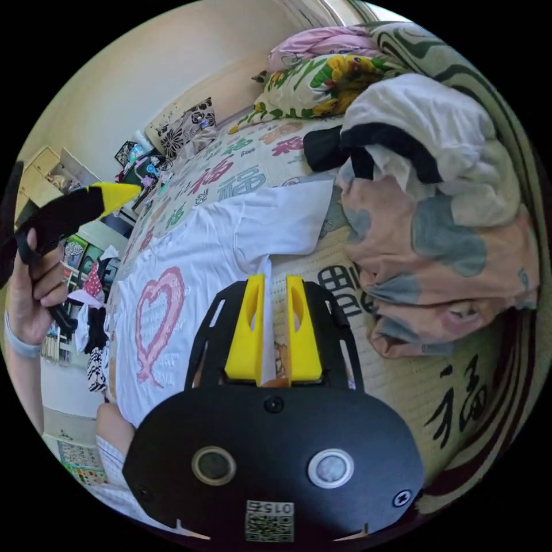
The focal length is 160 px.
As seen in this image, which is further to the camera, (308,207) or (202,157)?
(202,157)

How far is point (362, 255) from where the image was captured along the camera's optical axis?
15.8 centimetres

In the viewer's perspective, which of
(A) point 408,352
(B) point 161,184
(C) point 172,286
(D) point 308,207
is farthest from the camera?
(B) point 161,184

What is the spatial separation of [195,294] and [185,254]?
0.123 metres

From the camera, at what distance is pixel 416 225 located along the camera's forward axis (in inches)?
3.87

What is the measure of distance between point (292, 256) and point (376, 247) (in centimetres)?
11.2

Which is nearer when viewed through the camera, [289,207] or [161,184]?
[289,207]

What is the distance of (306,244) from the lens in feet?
0.723

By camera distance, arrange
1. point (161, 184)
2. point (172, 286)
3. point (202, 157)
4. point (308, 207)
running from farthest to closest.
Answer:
point (161, 184) > point (202, 157) > point (172, 286) > point (308, 207)

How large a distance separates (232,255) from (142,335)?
1.046 ft

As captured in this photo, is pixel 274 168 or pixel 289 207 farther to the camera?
pixel 274 168

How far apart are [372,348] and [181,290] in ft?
1.099

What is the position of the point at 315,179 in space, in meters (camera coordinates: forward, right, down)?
(0.267, 0.073, -0.191)

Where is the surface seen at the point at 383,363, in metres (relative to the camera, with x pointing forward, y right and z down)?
(0.133, 0.109, 0.086)

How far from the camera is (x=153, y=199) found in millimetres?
935

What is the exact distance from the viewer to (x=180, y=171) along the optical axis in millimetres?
887

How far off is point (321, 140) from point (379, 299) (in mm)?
320

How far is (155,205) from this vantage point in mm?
776

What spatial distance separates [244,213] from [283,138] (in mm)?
361

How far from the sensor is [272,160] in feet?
1.177

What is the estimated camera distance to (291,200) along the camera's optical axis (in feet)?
0.872

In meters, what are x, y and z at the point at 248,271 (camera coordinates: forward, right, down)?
(0.239, -0.043, -0.013)

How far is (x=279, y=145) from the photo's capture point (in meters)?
0.397
